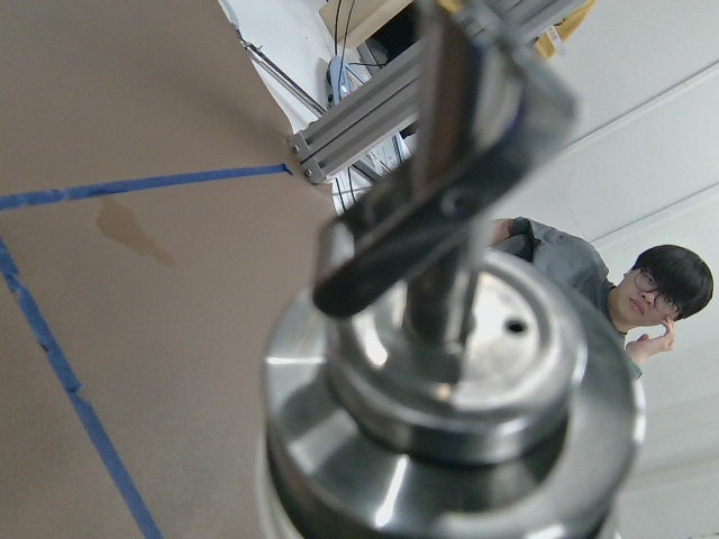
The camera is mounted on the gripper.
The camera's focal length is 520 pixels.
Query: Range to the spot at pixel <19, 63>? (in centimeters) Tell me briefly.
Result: Approximately 38.9 cm.
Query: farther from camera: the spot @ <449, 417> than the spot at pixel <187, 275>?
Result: no
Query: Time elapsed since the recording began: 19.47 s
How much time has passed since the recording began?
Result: 19.47 seconds have passed since the recording began.
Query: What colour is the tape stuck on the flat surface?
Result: The tape is blue.
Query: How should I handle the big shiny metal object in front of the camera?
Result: Hold it firmly around its body and keep it upright so it doesn't slip or tip over.
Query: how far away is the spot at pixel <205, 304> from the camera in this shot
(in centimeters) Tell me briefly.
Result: Its depth is about 42.9 cm.
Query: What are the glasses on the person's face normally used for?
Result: Helping someone see clearly
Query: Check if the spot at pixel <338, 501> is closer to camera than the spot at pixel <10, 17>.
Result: yes
